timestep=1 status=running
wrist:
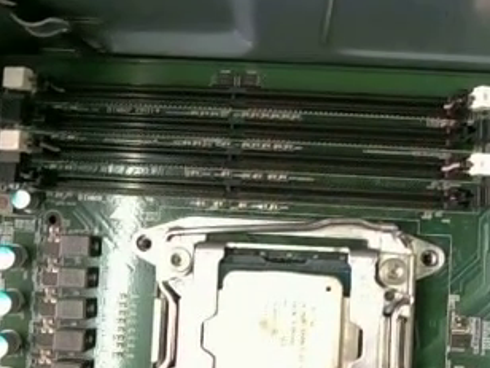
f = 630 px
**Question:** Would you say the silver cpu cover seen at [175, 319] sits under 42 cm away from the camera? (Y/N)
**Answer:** Y

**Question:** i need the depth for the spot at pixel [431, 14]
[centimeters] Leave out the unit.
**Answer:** 17.4

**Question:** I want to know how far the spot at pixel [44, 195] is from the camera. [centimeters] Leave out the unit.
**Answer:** 21.5

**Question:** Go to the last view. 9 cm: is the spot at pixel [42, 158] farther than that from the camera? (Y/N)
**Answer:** Y

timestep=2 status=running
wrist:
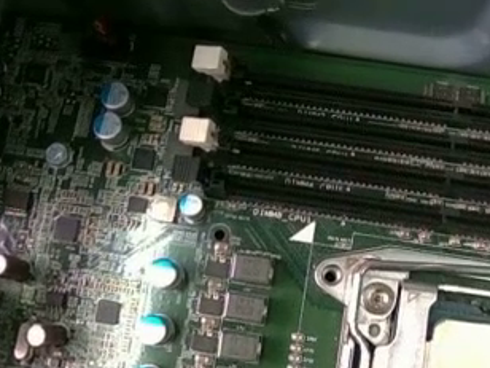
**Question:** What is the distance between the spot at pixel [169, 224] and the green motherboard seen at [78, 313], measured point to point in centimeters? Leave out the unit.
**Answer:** 3.5

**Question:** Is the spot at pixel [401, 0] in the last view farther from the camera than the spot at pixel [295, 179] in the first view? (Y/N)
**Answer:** N

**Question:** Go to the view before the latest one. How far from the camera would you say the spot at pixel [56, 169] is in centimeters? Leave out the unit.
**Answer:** 21.3

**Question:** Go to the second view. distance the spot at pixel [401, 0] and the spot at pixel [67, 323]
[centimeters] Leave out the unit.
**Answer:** 12.3

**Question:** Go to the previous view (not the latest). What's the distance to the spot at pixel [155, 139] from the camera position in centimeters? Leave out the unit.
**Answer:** 21.4

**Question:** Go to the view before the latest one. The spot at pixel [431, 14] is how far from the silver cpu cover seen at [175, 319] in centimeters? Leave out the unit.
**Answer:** 11.9

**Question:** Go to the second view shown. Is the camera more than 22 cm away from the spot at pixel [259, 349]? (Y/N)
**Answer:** N

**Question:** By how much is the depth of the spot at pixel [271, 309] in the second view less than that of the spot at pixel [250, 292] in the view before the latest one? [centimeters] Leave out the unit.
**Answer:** 2.9

